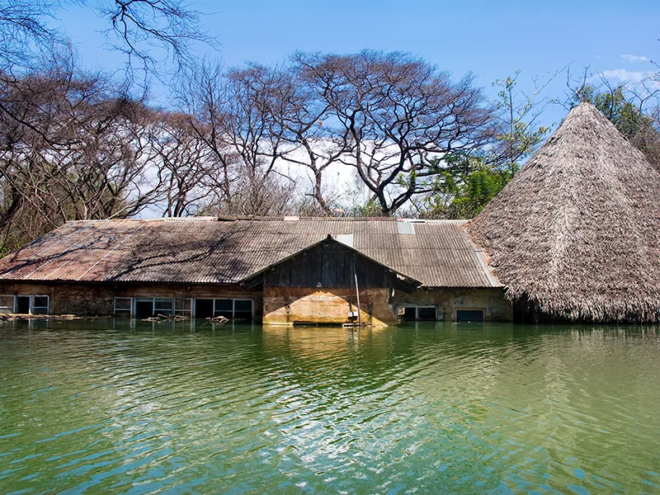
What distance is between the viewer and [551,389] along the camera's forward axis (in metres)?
10.4

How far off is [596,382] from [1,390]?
11.1 m

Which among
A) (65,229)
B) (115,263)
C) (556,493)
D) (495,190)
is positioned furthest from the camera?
(495,190)

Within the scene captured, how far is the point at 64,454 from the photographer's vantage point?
699 cm

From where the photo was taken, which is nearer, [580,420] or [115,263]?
[580,420]

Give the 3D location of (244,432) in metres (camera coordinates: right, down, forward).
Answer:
(-1.21, 2.62, 7.96)

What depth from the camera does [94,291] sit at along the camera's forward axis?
23.6 m

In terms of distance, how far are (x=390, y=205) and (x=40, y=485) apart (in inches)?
1272

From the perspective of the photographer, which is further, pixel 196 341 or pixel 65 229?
pixel 65 229

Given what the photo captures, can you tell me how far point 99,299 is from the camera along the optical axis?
77.6ft

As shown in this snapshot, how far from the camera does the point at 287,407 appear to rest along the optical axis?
9289 millimetres

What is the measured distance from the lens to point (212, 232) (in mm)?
27105

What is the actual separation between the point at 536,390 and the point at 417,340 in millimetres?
6458

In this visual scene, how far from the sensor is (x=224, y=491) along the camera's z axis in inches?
240

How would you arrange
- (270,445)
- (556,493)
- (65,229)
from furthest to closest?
1. (65,229)
2. (270,445)
3. (556,493)

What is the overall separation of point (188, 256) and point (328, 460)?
18.5 metres

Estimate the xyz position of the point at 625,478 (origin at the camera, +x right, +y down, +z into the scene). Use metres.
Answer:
(3.44, 2.68, 6.55)

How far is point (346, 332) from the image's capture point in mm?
19141

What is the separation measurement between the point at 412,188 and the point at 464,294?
14709mm

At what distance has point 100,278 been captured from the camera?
894 inches

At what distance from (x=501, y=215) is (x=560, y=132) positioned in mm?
4805

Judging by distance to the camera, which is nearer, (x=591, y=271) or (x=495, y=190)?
(x=591, y=271)

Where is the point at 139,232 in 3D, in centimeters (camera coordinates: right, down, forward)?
(-937, -75, 2757)
